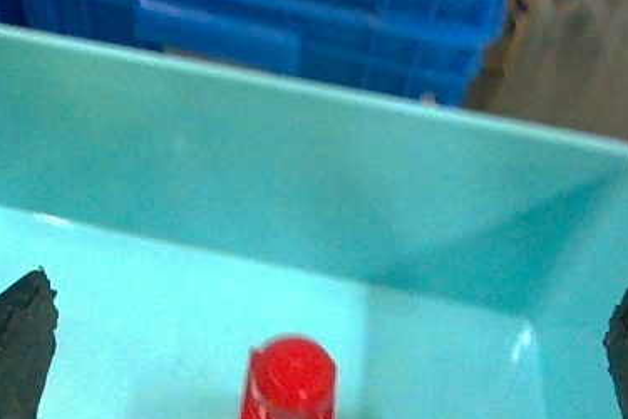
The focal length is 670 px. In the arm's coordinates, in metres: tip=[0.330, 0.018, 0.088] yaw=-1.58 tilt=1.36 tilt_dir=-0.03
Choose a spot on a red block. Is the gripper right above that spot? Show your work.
Red block: pixel (287, 413)
Spot straight below the gripper: below the picture
Gap right in the picture ~ 0.003 m
Gap up in the picture ~ 0.037 m
Picture right, in the arm's axes = (cos(yaw), sin(yaw)) = (cos(-1.58), sin(-1.58)) = (-0.009, -1.000)
Picture up, in the arm's axes = (-sin(yaw), cos(yaw)) = (1.000, -0.009)
Move = gap right * picture right + gap up * picture up = 0.003 * (-0.009, -1.000) + 0.037 * (1.000, -0.009) = (0.037, -0.003) m
Goal = tip + move = (0.330, 0.018) + (0.037, -0.003) = (0.367, 0.015) m
Length of the move = sqrt(0.037**2 + (-0.003)**2) = 0.037 m
Lined up (within 0.02 m)? 0.037 >= 0.02, so no
